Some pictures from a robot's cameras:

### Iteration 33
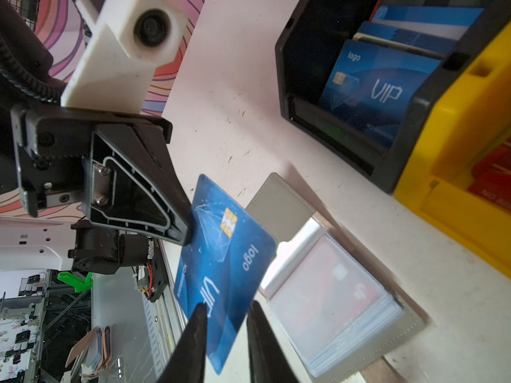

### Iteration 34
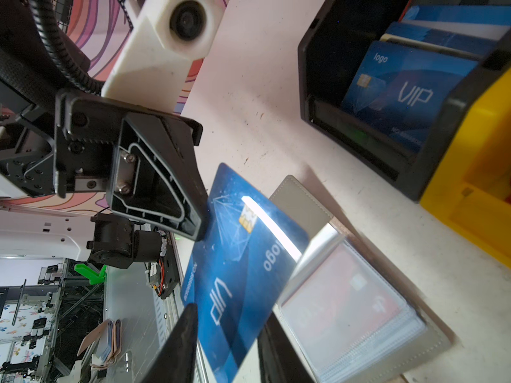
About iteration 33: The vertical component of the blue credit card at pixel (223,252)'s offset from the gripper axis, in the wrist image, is 1.4 centimetres up.
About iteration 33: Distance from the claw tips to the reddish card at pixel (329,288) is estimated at 12.7 centimetres.
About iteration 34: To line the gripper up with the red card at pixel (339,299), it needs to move 9.4 centimetres right.
